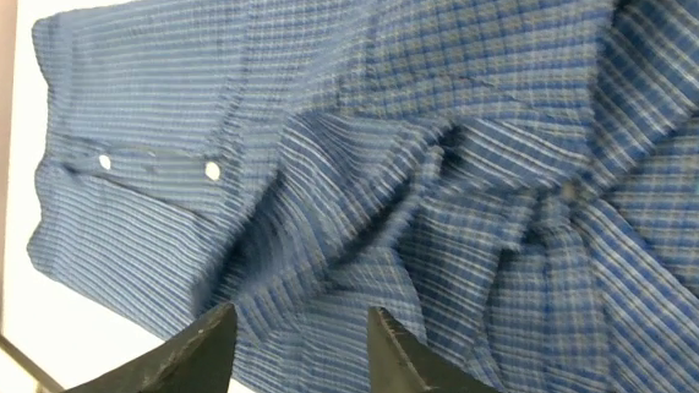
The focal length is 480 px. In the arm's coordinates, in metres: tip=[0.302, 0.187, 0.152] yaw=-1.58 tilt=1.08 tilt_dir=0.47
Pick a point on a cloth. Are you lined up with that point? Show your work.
Cloth: at (456, 148)
Going straight down, the gripper lands at: (456, 299)
Offset right in the picture ≈ 0.000 m
Offset up in the picture ≈ 0.074 m
Picture right, in the arm's axes = (cos(yaw), sin(yaw)) = (cos(-1.58), sin(-1.58)) = (-0.009, -1.000)
Picture up, in the arm's axes = (-sin(yaw), cos(yaw)) = (1.000, -0.009)
Move = offset right · picture right + offset up · picture up = 0.000 · (-0.009, -1.000) + 0.074 · (1.000, -0.009) = (0.074, -0.001) m
New position = tip + move = (0.302, 0.187) + (0.074, -0.001) = (0.376, 0.186) m
Length of the move = √(0.074² + (-0.001)²) = 0.074 m
Lined up (within 0.02 m)? 0.074 ≥ 0.02, so no
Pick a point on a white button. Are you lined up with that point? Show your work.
White button: at (213, 170)
Going straight down, the gripper lands at: (456, 299)
Offset right in the picture ≈ -0.204 m
Offset up in the picture ≈ 0.091 m
Picture right, in the arm's axes = (cos(yaw), sin(yaw)) = (cos(-1.58), sin(-1.58)) = (-0.009, -1.000)
Picture up, in the arm's axes = (-sin(yaw), cos(yaw)) = (1.000, -0.009)
Move = offset right · picture right + offset up · picture up = -0.204 · (-0.009, -1.000) + 0.091 · (1.000, -0.009) = (0.093, 0.203) m
New position = tip + move = (0.302, 0.187) + (0.093, 0.203) = (0.395, 0.390) m
Length of the move = √(0.093² + 0.203²) = 0.223 m
Lined up (within 0.02 m)? 0.223 ≥ 0.02, so no
